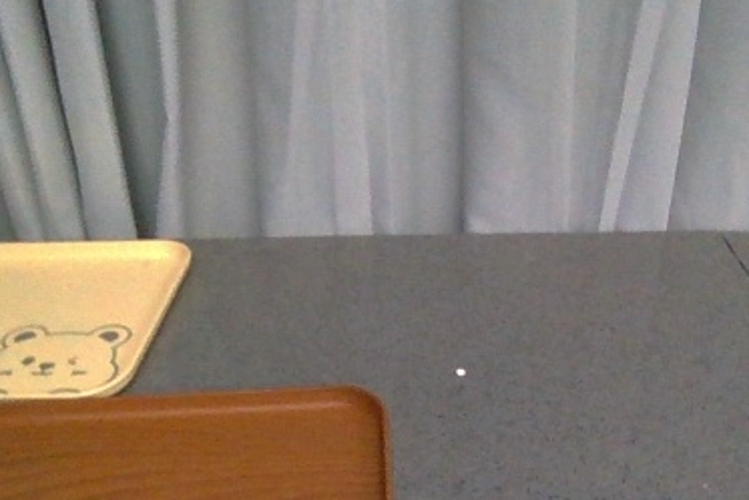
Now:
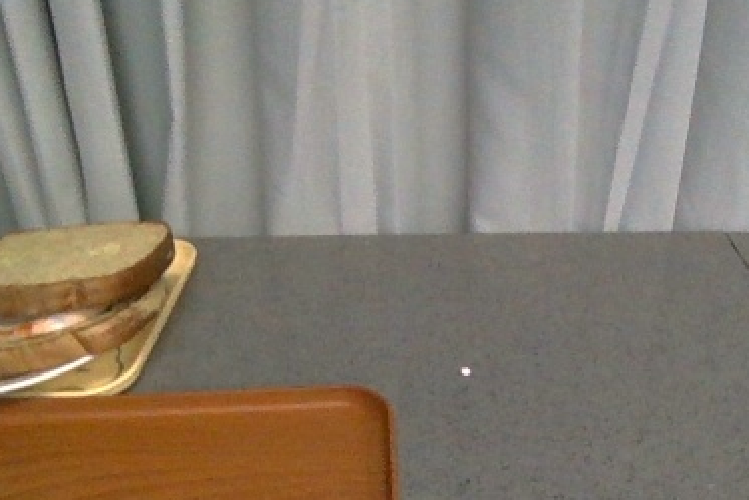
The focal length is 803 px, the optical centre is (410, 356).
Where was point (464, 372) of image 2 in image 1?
[459, 373]
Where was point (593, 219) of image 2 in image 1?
[588, 219]
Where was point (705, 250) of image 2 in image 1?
[701, 249]
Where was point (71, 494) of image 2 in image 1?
[65, 496]
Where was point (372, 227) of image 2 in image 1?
[367, 228]
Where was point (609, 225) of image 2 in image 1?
[604, 225]
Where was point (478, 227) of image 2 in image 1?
[474, 228]
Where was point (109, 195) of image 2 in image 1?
[104, 198]
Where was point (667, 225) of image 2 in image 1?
[662, 225]
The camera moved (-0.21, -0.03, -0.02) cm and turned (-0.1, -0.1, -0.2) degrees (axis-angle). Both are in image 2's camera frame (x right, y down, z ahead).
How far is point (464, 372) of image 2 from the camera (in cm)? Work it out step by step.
In image 1: (459, 373)
Lens distortion: small
Corrected for the turn = (459, 373) rotated by (0.1, 0.1, 0.2) degrees = (460, 372)
Disparity in x = 460 - 464 = -4 px, too small to triangulate
Estimated depth ≈ 55.1 cm
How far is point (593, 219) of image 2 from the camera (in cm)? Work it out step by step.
In image 1: (588, 219)
Lens distortion: small
Corrected for the turn = (588, 219) rotated by (0.1, 0.1, 0.2) degrees = (590, 218)
Disparity in x = 590 - 593 = -3 px, too small to triangulate
Estimated depth ≈ 72.0 cm
